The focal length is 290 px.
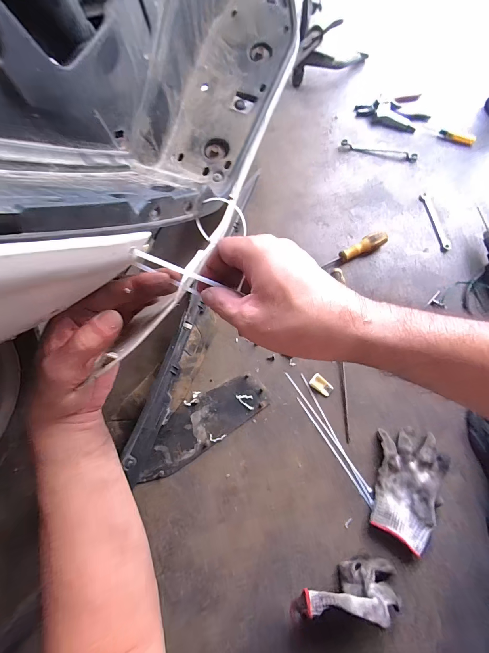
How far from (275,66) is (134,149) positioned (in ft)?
0.77

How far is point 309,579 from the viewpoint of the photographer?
1.556 feet

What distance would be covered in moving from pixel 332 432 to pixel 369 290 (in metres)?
0.30

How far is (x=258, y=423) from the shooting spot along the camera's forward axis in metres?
0.54

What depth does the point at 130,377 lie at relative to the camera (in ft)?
1.84

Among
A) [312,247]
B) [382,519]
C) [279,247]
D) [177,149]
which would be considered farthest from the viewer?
[312,247]

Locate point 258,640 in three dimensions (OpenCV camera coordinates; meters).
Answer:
(0.021, 0.484, 0.448)

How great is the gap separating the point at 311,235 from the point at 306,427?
0.42 metres

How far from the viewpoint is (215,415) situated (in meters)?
0.54

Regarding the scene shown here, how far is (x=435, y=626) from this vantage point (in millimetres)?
457

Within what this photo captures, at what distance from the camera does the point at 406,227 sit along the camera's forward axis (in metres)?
0.69

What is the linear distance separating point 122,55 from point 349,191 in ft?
1.96

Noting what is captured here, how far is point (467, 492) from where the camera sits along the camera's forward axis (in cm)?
51.1

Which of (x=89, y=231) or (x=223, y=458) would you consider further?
(x=223, y=458)

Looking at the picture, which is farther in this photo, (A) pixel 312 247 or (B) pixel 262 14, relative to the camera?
(A) pixel 312 247

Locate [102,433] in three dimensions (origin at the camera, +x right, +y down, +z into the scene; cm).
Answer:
(-13.3, 10.0, 27.2)

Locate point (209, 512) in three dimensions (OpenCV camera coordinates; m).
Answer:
(-0.060, 0.320, 0.500)

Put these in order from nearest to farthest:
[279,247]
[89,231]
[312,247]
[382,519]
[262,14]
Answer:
[89,231], [279,247], [262,14], [382,519], [312,247]

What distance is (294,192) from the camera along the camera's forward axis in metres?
0.71

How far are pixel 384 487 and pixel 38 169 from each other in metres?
0.62

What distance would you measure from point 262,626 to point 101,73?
0.73m

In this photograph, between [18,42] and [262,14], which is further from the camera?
[262,14]

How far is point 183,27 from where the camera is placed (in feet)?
1.10
